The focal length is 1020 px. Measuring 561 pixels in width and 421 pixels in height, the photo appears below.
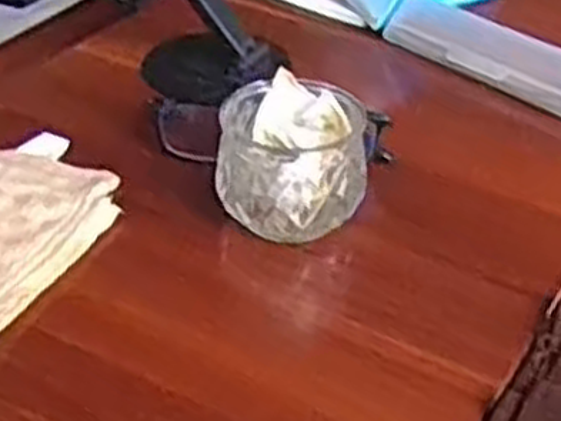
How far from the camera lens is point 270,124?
53.0cm

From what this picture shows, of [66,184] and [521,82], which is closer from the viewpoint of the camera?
[66,184]

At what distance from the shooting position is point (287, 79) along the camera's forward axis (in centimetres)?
52.6

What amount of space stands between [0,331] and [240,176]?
0.131m

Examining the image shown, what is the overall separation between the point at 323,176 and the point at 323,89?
0.054m

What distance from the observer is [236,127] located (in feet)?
1.694

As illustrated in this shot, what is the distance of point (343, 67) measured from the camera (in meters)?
0.732

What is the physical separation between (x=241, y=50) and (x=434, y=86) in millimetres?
138

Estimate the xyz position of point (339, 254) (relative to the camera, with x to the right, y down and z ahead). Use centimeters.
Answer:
(3.1, 2.3, 53.6)

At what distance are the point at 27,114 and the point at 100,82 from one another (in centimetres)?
4.8

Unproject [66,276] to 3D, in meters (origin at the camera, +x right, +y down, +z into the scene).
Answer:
(-0.102, 0.032, 0.496)

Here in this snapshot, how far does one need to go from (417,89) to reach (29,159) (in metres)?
0.274

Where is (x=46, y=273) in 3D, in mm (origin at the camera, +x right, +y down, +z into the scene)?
(-111, 30, 494)

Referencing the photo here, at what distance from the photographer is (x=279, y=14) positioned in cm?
74.9

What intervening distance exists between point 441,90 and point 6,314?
0.342 meters

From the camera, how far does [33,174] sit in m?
0.539

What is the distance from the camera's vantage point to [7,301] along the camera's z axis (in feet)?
1.556

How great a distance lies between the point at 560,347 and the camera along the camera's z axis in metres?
0.452

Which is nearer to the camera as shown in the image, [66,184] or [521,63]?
[66,184]

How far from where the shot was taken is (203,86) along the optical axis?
641 millimetres
